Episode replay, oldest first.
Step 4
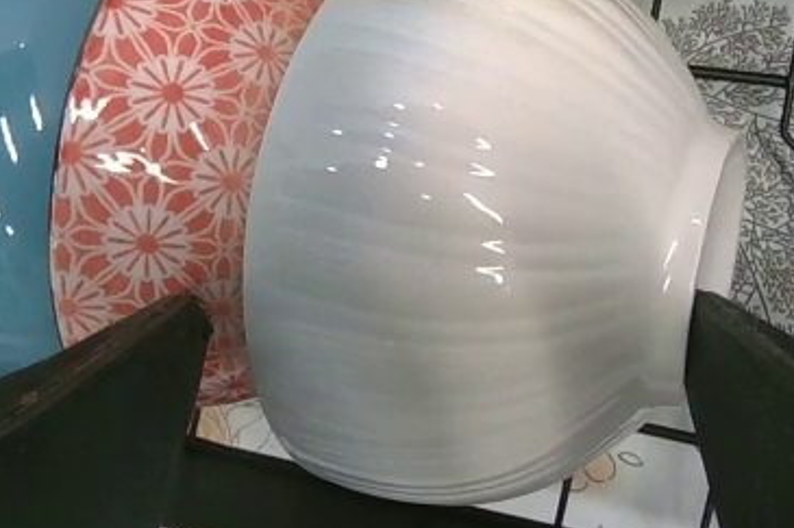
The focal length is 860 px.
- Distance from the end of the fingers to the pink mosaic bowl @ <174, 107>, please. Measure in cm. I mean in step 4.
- 5.7 centimeters.
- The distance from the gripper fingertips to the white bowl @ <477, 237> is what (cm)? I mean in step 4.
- 2.8 centimeters.
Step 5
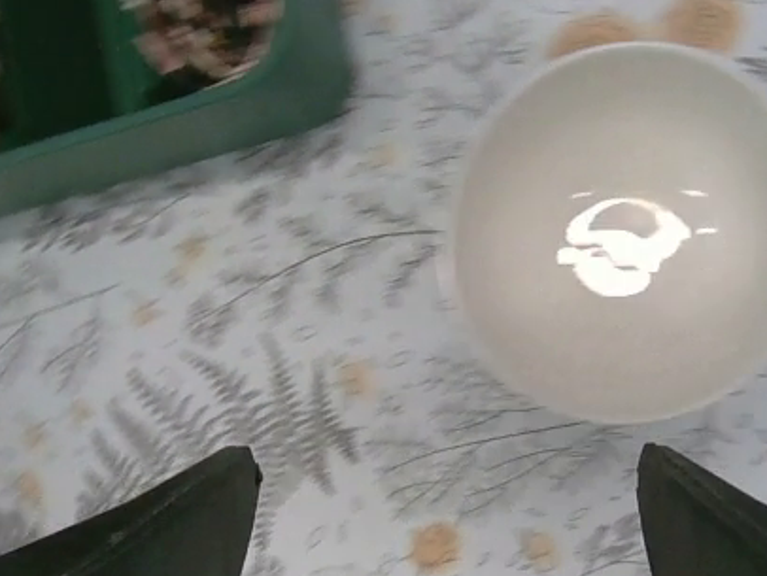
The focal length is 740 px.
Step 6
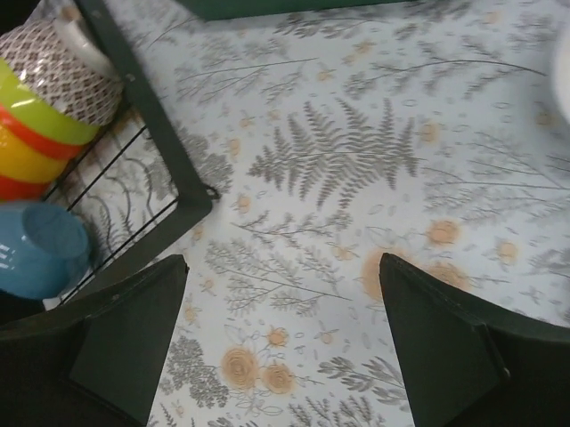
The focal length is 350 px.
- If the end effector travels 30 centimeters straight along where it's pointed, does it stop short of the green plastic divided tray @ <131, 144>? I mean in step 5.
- Nope.
